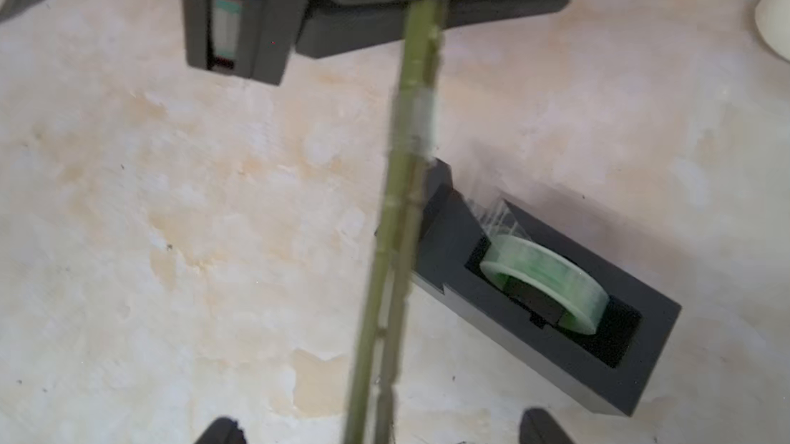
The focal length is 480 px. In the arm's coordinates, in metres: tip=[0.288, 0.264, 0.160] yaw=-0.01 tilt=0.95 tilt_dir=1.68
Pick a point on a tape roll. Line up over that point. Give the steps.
Tape roll: pixel (516, 258)
Where the gripper would land: (391, 443)
Gap right in the picture ≈ 0.037 m
Gap up in the picture ≈ 0.057 m
Picture right, in the arm's axes = (cos(yaw), sin(yaw)) = (cos(-0.01), sin(-0.01)) = (1.000, -0.010)
Picture up, in the arm's axes = (-sin(yaw), cos(yaw)) = (0.010, 1.000)
Move = gap right * picture right + gap up * picture up = 0.037 * (1.000, -0.010) + 0.057 * (0.010, 1.000) = (0.038, 0.057) m
Target = tip + move = (0.288, 0.264) + (0.038, 0.057) = (0.326, 0.321) m
Length of the move = sqrt(0.038^2 + 0.057^2) = 0.069 m
Already lined up (within 0.02 m)? 0.069 >= 0.02, so no
